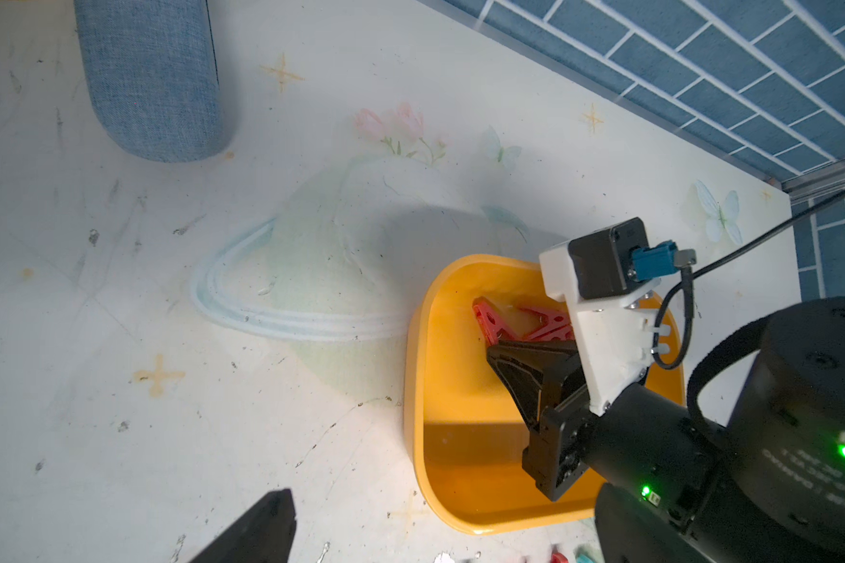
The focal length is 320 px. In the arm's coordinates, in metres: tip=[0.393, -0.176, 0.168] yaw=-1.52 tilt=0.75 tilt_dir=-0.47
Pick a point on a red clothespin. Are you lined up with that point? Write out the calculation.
Red clothespin: pixel (549, 330)
Spot straight below the gripper: (354, 416)
Error right in the picture: about 0.165 m
Error up in the picture: about 0.063 m
Picture right, in the arm's axes = (cos(yaw), sin(yaw)) = (cos(-1.52), sin(-1.52)) = (0.051, -0.999)
Picture up, in the arm's axes = (-sin(yaw), cos(yaw)) = (0.999, 0.051)
Move = error right * picture right + error up * picture up = 0.165 * (0.051, -0.999) + 0.063 * (0.999, 0.051) = (0.071, -0.162) m
New position = tip + move = (0.393, -0.176) + (0.071, -0.162) = (0.464, -0.338) m
Length of the move = sqrt(0.071^2 + (-0.162)^2) = 0.177 m
Lined up (within 0.02 m)? 0.177 >= 0.02, so no
